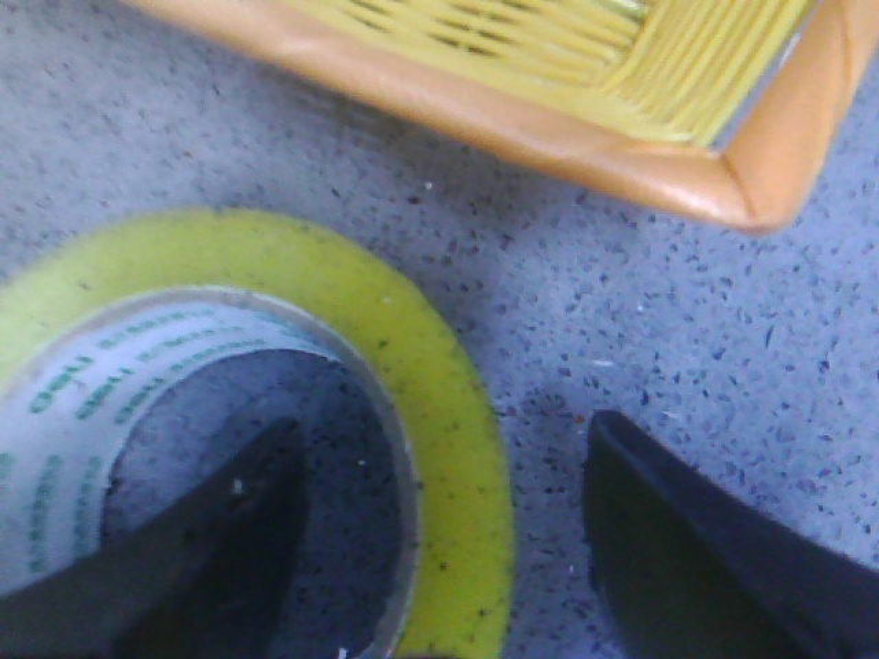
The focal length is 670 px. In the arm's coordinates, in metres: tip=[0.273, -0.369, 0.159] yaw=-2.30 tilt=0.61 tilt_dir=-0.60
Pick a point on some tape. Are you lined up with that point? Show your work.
Tape: at (154, 298)
Spot straight below the gripper: (437, 494)
Gap right in the picture ≈ -0.048 m
Gap up in the picture ≈ 0.032 m
Picture right, in the arm's axes = (cos(yaw), sin(yaw)) = (cos(-2.30), sin(-2.30)) = (-0.666, -0.746)
Picture up, in the arm's axes = (-sin(yaw), cos(yaw)) = (0.746, -0.666)
Move = gap right × picture right + gap up × picture up = -0.048 × (-0.666, -0.746) + 0.032 × (0.746, -0.666) = (0.056, 0.014) m
Target = tip + move = (0.273, -0.369) + (0.056, 0.014) = (0.329, -0.355) m
Distance to move = √(0.056² + 0.014²) = 0.058 m
Lined up (within 0.02 m)? 0.058 ≥ 0.02, so no
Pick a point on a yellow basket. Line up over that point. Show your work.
Yellow basket: at (609, 95)
Spot straight below the gripper: (437, 494)
Gap right in the picture ≈ 0.034 m
Gap up in the picture ≈ 0.085 m
Picture right, in the arm's axes = (cos(yaw), sin(yaw)) = (cos(-2.30), sin(-2.30)) = (-0.666, -0.746)
Picture up, in the arm's axes = (-sin(yaw), cos(yaw)) = (0.746, -0.666)
Move = gap right × picture right + gap up × picture up = 0.034 × (-0.666, -0.746) + 0.085 × (0.746, -0.666) = (0.041, -0.082) m
Target = tip + move = (0.273, -0.369) + (0.041, -0.082) = (0.314, -0.451) m
Distance to move = √(0.041² + (-0.082)²) = 0.092 m
Lined up already (within 0.02 m)? 0.092 ≥ 0.02, so no
